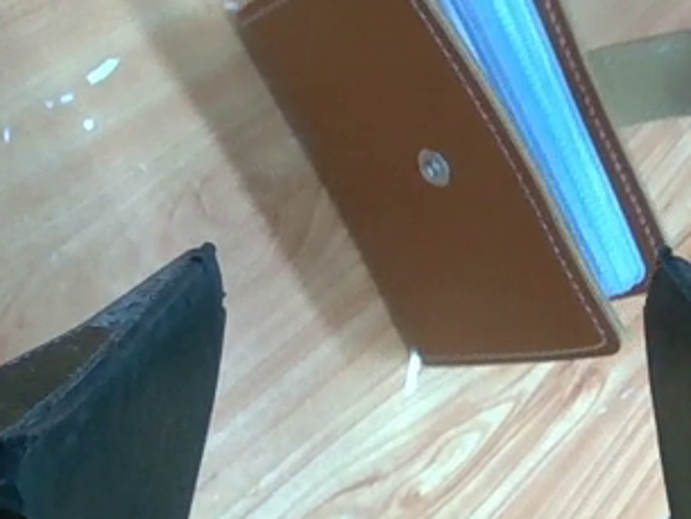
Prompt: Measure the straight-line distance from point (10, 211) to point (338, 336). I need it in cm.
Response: about 8.7 cm

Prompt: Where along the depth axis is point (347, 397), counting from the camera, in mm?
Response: about 262 mm

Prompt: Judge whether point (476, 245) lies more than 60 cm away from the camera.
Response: nope

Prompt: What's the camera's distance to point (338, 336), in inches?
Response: about 10.3 in

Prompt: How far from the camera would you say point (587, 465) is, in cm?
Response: about 30.4 cm

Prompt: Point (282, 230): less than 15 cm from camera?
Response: nope

